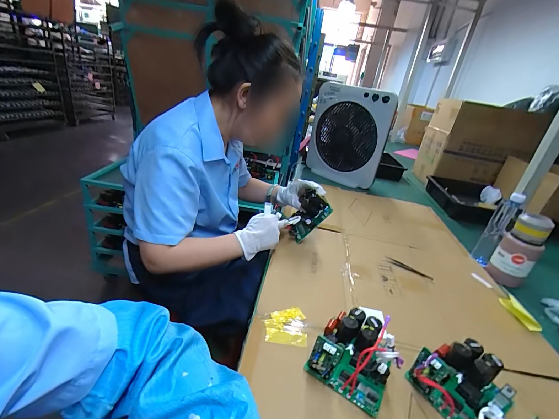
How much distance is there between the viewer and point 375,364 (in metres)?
0.445

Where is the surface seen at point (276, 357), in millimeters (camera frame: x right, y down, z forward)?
(-5, 249, 470)

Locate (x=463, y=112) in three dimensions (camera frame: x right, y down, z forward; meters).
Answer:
(0.912, -0.481, 1.383)

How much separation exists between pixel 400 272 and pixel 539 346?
29.9cm

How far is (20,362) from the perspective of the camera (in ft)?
0.724

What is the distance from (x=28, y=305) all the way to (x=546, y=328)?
0.998 meters

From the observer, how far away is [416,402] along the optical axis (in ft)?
1.423

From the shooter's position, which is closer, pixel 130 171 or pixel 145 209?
pixel 145 209

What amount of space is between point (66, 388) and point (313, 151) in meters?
1.410

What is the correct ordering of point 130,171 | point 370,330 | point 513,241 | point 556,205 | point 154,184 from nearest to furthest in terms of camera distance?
point 370,330 < point 154,184 < point 130,171 < point 513,241 < point 556,205

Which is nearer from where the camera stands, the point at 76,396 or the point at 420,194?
the point at 76,396

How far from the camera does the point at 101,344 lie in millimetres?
262

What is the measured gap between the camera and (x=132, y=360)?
0.915 feet

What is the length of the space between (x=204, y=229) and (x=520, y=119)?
1612 mm

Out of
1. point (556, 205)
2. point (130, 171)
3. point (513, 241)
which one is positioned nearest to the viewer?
point (130, 171)

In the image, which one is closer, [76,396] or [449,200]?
[76,396]

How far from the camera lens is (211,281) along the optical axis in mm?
755

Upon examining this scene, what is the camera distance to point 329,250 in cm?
77.9

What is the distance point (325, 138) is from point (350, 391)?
1.204 metres

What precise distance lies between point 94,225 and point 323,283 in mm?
1178

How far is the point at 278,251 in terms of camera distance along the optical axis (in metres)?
0.735

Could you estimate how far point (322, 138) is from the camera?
1454mm

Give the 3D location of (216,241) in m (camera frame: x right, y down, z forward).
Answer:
(-0.145, 0.073, 0.644)
